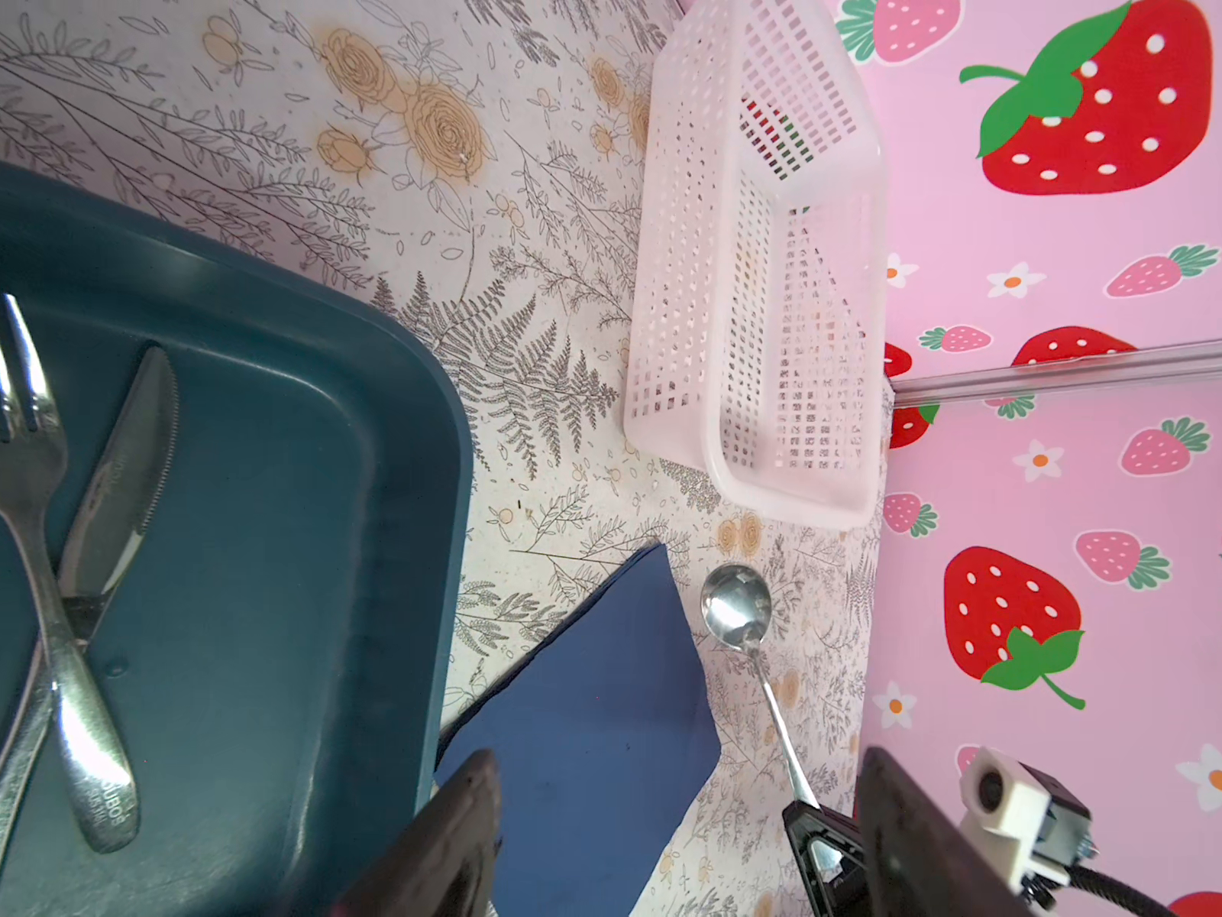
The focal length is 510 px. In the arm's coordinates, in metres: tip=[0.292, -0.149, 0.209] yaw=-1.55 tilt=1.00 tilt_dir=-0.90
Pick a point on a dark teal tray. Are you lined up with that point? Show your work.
Dark teal tray: pixel (278, 625)
Where the gripper would land if lowered vertically: (309, 636)
Error right in the image: about -0.011 m
Error up in the image: about 0.006 m
Image right, in the arm's axes = (cos(yaw), sin(yaw)) = (cos(-1.55), sin(-1.55)) = (0.021, -1.000)
Image up, in the arm's axes = (-sin(yaw), cos(yaw)) = (1.000, 0.021)
Move = error right * image right + error up * image up = -0.011 * (0.021, -1.000) + 0.006 * (1.000, 0.021) = (0.006, 0.011) m
Goal = tip + move = (0.292, -0.149) + (0.006, 0.011) = (0.298, -0.138) m
Distance to move = sqrt(0.006^2 + 0.011^2) = 0.013 m
Lined up (within 0.02 m)? 0.013 < 0.02, so yes
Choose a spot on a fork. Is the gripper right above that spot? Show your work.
Fork: pixel (95, 759)
Where the gripper would land if lowered vertically: (309, 636)
Error right in the image: about -0.059 m
Error up in the image: about -0.027 m
Image right, in the arm's axes = (cos(yaw), sin(yaw)) = (cos(-1.55), sin(-1.55)) = (0.021, -1.000)
Image up, in the arm's axes = (-sin(yaw), cos(yaw)) = (1.000, 0.021)
Move = error right * image right + error up * image up = -0.059 * (0.021, -1.000) + (-0.027) * (1.000, 0.021) = (-0.028, 0.058) m
Goal = tip + move = (0.292, -0.149) + (-0.028, 0.058) = (0.264, -0.091) m
Distance to move = sqrt((-0.028)^2 + 0.058^2) = 0.064 m
Lined up (within 0.02 m)? 0.064 >= 0.02, so no
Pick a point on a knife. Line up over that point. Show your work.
Knife: pixel (110, 526)
Where the gripper would land if lowered vertically: (309, 636)
Error right in the image: about -0.059 m
Error up in the image: about 0.043 m
Image right, in the arm's axes = (cos(yaw), sin(yaw)) = (cos(-1.55), sin(-1.55)) = (0.021, -1.000)
Image up, in the arm's axes = (-sin(yaw), cos(yaw)) = (1.000, 0.021)
Move = error right * image right + error up * image up = -0.059 * (0.021, -1.000) + 0.043 * (1.000, 0.021) = (0.042, 0.060) m
Goal = tip + move = (0.292, -0.149) + (0.042, 0.060) = (0.334, -0.089) m
Distance to move = sqrt(0.042^2 + 0.060^2) = 0.073 m
Lined up to begin with (within 0.02 m)? 0.073 >= 0.02, so no
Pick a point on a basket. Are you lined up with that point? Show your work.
Basket: pixel (757, 380)
Where the gripper would land if lowered vertically: (309, 636)
Error right in the image: about 0.359 m
Error up in the image: about 0.172 m
Image right, in the arm's axes = (cos(yaw), sin(yaw)) = (cos(-1.55), sin(-1.55)) = (0.021, -1.000)
Image up, in the arm's axes = (-sin(yaw), cos(yaw)) = (1.000, 0.021)
Move = error right * image right + error up * image up = 0.359 * (0.021, -1.000) + 0.172 * (1.000, 0.021) = (0.180, -0.355) m
Goal = tip + move = (0.292, -0.149) + (0.180, -0.355) = (0.472, -0.504) m
Distance to move = sqrt(0.180^2 + (-0.355)^2) = 0.398 m
Lined up (within 0.02 m)? 0.398 >= 0.02, so no
